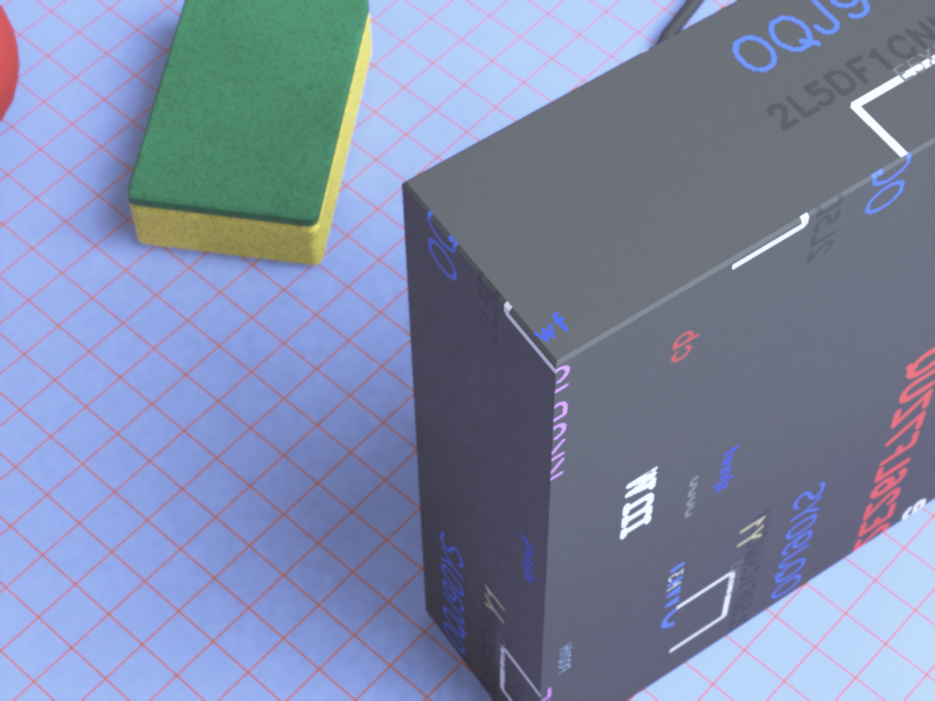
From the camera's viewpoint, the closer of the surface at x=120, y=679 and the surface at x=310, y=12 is the surface at x=120, y=679.
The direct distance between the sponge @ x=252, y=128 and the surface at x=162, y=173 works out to 0.034 m.
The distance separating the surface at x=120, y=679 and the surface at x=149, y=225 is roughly 0.159 m.
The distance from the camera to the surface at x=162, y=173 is 0.720 m.
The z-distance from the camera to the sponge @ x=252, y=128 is 0.730 m.
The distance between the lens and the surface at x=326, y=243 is 0.736 m.
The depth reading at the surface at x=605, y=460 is 0.508 m.
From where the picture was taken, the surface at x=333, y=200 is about 0.740 m away.
